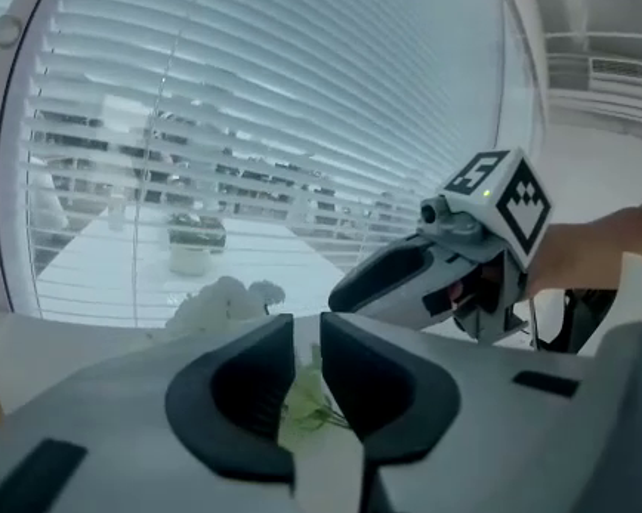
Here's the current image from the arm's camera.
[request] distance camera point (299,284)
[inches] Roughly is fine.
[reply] 15 in
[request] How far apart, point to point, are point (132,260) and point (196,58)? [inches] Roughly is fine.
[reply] 10 in
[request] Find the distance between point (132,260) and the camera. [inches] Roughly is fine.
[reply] 9 in
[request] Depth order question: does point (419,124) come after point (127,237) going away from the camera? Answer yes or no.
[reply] yes
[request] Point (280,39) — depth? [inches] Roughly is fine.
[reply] 7 in
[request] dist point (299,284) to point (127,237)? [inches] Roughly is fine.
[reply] 11 in
